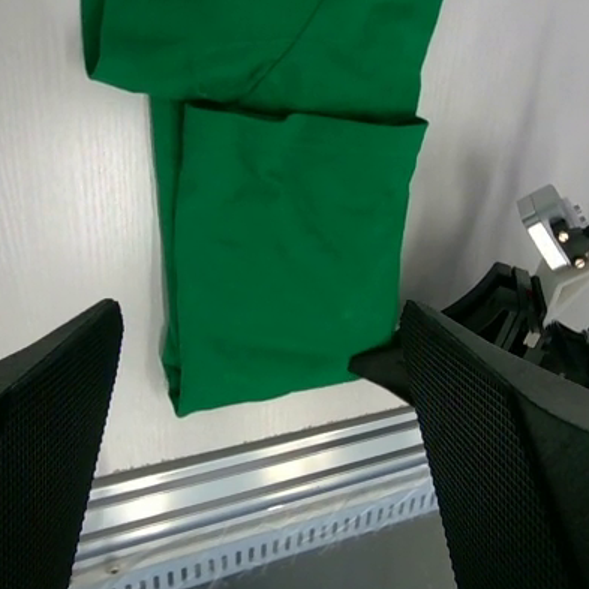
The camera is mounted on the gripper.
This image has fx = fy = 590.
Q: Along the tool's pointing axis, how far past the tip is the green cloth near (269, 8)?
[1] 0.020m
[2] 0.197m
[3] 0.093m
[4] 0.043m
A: [2] 0.197m
